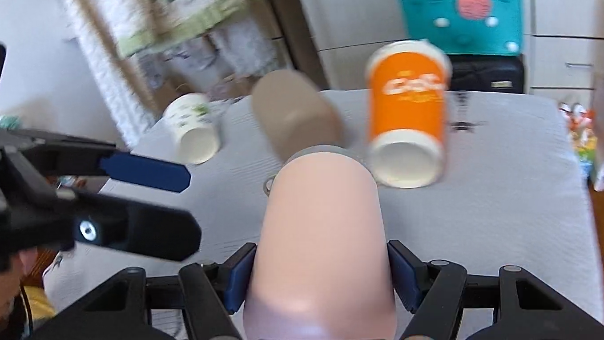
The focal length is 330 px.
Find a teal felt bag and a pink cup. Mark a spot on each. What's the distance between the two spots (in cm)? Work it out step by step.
Teal felt bag: pixel (465, 9), depth ~ 62.3 cm
Pink cup: pixel (320, 284), depth ~ 10.3 cm
Gap in the image plane ~ 51.5 cm
Depth gap = 62.3 - 10.3 = 52.0 cm
Total distance = sqrt(gap in the image plane**2 + depth gap**2) = sqrt(51.5**2 + 52.0**2) = 73.2 cm
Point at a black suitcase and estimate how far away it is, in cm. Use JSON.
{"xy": [473, 73], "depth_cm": 73.0}
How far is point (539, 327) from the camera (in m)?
0.052
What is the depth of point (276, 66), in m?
1.183
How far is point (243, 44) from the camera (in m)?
1.066
